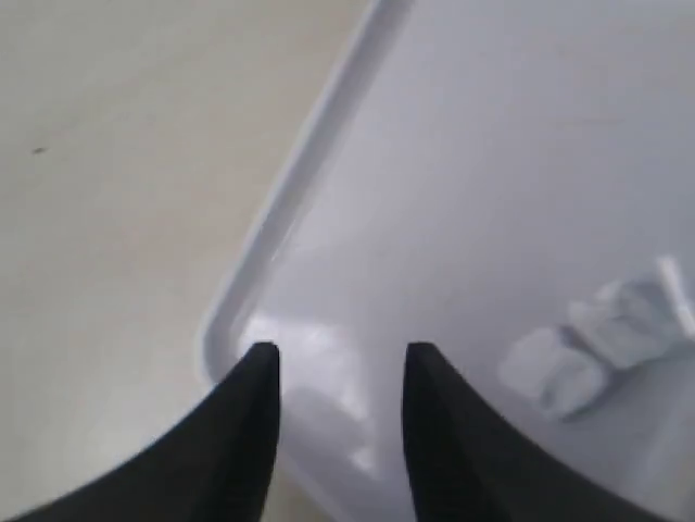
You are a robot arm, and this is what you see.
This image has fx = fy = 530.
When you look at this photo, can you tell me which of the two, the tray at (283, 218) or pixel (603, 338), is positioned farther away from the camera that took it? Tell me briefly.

The tray at (283, 218) is deeper.

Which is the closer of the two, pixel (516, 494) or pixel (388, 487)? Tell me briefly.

pixel (516, 494)

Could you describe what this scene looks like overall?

A pale, shallow tray with a raised rim rests on a light beige surface, and a couple of whitish, crumpled-looking lumps lie in it toward the right. Two dark gripper fingers reach in from the bottom edge. The picture is rather blurry, with some bright reflections on the tray.

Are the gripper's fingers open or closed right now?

Open

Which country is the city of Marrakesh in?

Morocco

